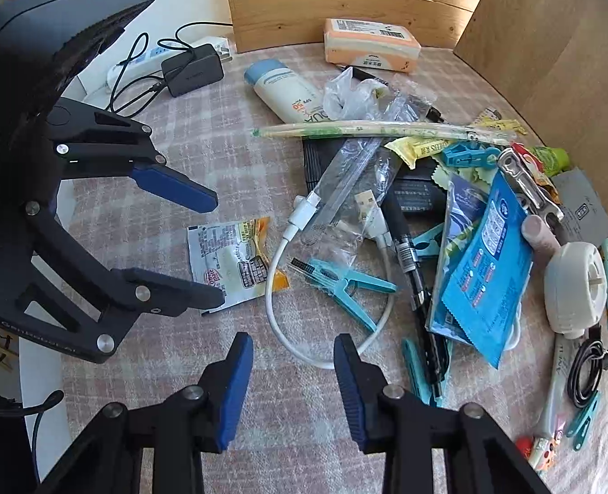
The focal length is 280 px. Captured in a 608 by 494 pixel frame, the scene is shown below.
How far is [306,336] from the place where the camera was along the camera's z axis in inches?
5.99

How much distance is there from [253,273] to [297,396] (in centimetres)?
7.6

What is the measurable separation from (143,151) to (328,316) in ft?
0.477

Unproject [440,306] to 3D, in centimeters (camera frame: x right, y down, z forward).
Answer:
(7.3, 3.0, 13.2)

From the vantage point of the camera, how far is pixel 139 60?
0.928 ft

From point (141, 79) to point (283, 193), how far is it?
0.320 m

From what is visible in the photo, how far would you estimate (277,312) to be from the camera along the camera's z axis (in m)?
0.159

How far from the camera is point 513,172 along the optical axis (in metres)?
0.155

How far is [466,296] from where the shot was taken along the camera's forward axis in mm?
128

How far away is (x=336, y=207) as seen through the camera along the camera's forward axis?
164mm

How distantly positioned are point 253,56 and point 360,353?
0.368 meters

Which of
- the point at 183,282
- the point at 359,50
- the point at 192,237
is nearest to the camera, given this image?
the point at 183,282

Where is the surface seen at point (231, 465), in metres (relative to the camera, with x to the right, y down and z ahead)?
(-0.041, 0.124, 0.118)

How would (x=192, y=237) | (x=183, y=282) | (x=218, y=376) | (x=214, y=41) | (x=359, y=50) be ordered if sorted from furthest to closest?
(x=214, y=41), (x=359, y=50), (x=192, y=237), (x=183, y=282), (x=218, y=376)

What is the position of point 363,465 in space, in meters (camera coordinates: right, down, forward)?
(0.035, 0.122, 0.118)

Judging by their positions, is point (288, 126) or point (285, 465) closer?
point (285, 465)

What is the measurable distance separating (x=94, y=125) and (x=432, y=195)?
219 millimetres

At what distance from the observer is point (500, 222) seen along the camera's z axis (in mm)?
151

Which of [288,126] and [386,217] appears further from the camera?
[288,126]

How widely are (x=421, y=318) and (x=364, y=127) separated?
5.23 inches

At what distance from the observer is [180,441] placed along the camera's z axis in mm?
51

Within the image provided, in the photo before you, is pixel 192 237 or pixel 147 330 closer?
pixel 147 330

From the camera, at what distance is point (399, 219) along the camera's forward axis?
156 mm
